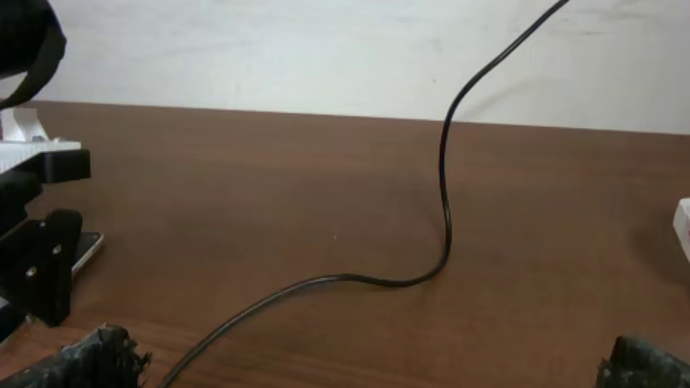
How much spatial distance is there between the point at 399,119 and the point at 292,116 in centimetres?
14.4

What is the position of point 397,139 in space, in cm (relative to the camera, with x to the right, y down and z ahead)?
(6.3, -6.4, 58.2)

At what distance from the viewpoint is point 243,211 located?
1.535ft

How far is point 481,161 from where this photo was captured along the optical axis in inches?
20.59

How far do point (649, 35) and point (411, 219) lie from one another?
339 mm

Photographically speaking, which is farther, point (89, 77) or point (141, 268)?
point (89, 77)

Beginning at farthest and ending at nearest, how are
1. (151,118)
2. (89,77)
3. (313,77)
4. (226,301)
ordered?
(89,77), (151,118), (313,77), (226,301)

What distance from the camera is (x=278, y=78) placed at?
655 mm

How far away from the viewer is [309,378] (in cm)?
30.1

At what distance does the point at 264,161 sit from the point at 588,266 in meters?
0.34

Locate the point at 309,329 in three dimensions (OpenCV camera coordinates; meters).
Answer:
(-0.023, 0.090, 0.335)

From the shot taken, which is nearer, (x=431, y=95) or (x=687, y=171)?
(x=687, y=171)

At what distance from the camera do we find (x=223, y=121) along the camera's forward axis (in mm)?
664

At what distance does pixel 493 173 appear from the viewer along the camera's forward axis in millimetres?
498

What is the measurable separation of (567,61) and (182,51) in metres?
0.49

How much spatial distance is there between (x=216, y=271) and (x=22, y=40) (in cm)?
20.1

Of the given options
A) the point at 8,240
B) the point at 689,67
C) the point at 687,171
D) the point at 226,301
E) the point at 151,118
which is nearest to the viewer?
the point at 8,240

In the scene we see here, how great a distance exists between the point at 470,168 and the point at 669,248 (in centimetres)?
19.4

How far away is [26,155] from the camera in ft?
1.13

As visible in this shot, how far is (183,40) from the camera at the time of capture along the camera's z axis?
664mm

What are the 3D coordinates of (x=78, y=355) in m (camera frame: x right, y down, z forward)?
(-0.042, 0.026, 0.082)

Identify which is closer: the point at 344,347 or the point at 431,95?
the point at 344,347

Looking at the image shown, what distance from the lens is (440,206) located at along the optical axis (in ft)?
1.48
